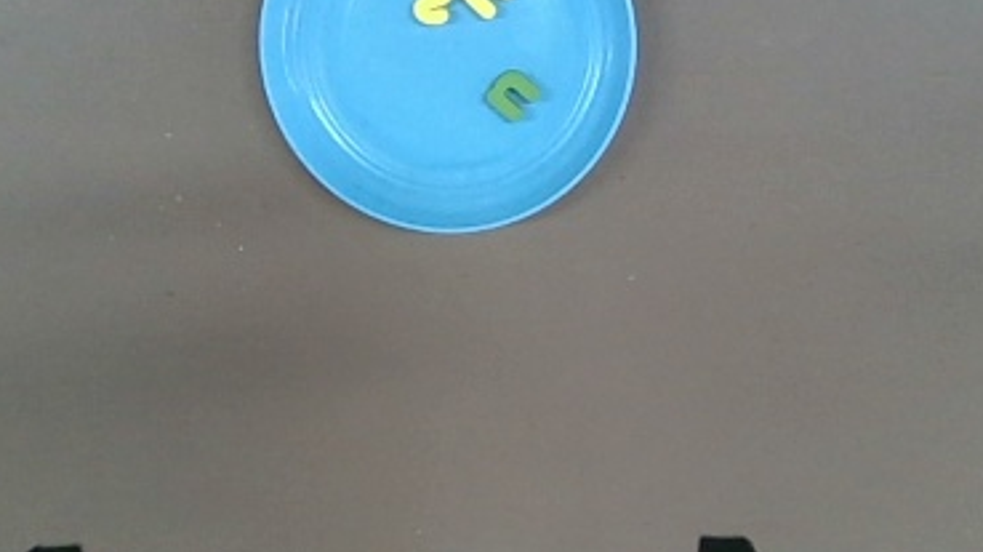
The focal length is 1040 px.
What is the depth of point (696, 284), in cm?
58.0
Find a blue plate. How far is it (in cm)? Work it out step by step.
Location: (446, 121)
Endpoints: (262, 42), (635, 42)
Span in the image = 635 - 262 = 373 px
Physical span ≈ 19.6 cm
Distance from the camera = focal length * physical span / span in the image = 1040 * 19.6 / 373 = 54.6 cm
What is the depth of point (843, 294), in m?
0.577
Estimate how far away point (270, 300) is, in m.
0.595
